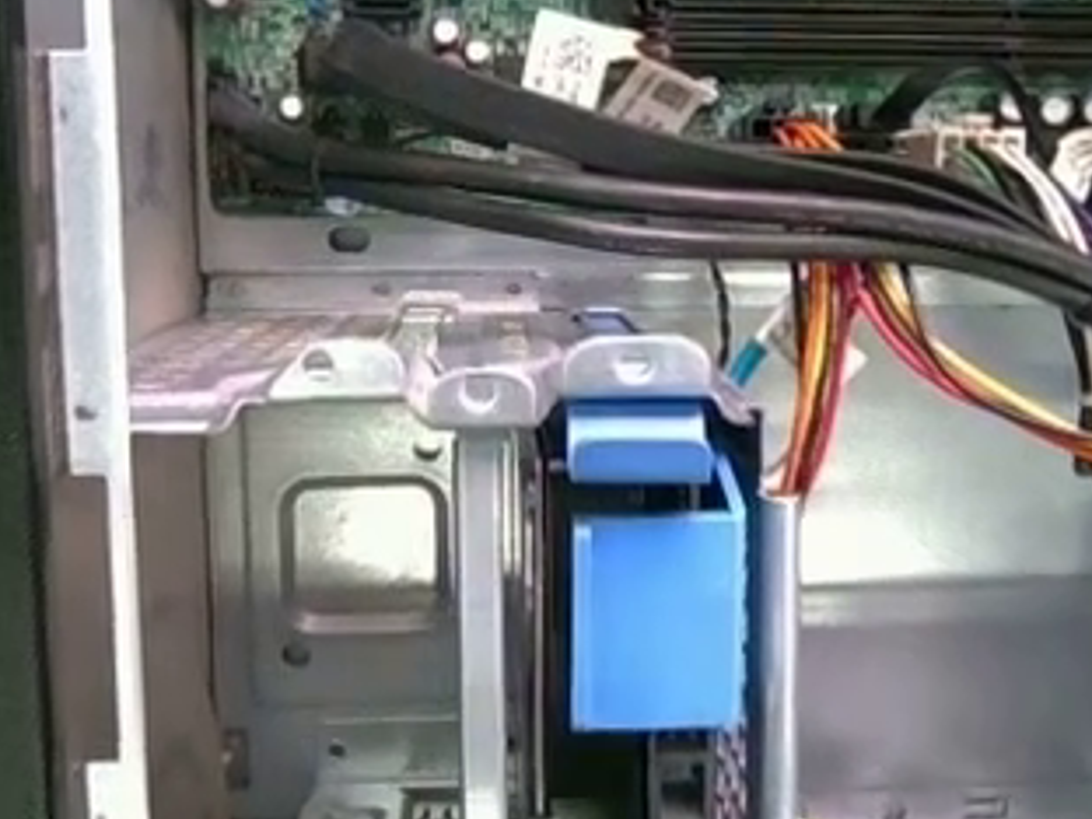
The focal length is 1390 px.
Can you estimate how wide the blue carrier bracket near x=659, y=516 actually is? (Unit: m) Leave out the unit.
0.02
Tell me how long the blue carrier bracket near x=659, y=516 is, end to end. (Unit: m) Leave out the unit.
0.04
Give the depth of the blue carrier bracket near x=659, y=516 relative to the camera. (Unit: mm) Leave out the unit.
167
